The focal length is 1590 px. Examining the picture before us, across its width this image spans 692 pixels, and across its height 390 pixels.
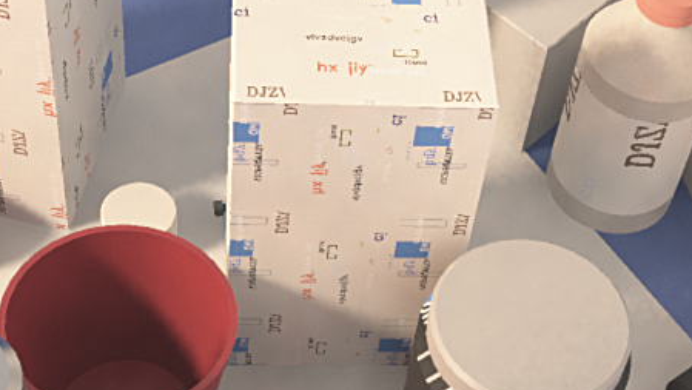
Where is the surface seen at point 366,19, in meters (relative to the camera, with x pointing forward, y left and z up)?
(0.599, -0.008, 0.066)

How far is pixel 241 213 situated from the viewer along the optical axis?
62.0 cm

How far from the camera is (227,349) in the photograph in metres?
0.617

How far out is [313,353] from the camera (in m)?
0.702

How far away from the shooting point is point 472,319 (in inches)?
24.03

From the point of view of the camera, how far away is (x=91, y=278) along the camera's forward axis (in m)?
0.663

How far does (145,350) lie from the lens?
2.281ft

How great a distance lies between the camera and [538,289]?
0.622 m

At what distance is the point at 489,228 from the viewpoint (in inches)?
30.15
